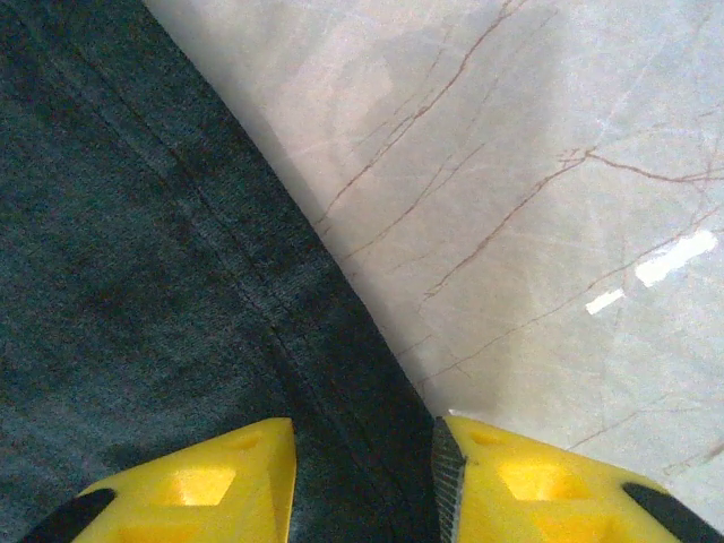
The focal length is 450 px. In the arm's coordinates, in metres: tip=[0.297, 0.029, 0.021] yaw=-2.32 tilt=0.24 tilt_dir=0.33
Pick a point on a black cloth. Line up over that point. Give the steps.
Black cloth: at (179, 311)
Going straight down, the gripper lands at: (370, 419)
Error right in the image ≈ -0.044 m
Error up in the image ≈ 0.024 m
Image right, in the arm's axes = (cos(yaw), sin(yaw)) = (cos(-2.32), sin(-2.32)) = (-0.681, -0.732)
Image up, in the arm's axes = (-sin(yaw), cos(yaw)) = (0.732, -0.681)
Move = error right × image right + error up × image up = -0.044 × (-0.681, -0.732) + 0.024 × (0.732, -0.681) = (0.048, 0.016) m
New position = tip + move = (0.297, 0.029) + (0.048, 0.016) = (0.345, 0.045) m
Length of the move = √(0.048² + 0.016²) = 0.051 m
Lined up to begin with (within 0.02 m)? 0.051 ≥ 0.02, so no
